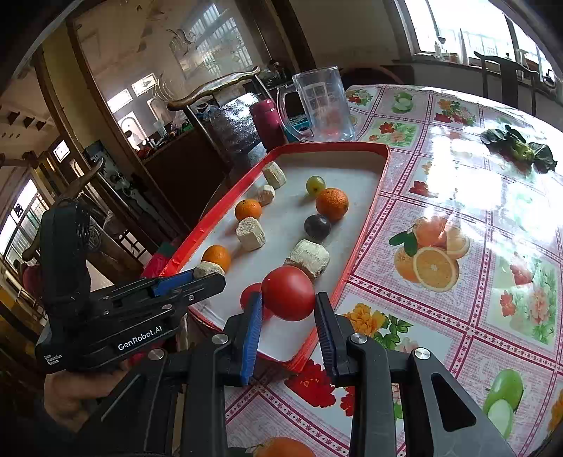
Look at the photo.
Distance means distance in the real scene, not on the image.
The spot at pixel (339, 330) is how far from the spot at pixel (410, 180)? Tell me briefly.
Answer: I'd say 9.6 in.
From the camera, how far is the spot at pixel (339, 330)? Tell me briefly.
Answer: I'd estimate 3.4 in.
How far away from the viewer does the spot at pixel (410, 180) sit? Tell me briefly.
Answer: 9.6 in from the camera.
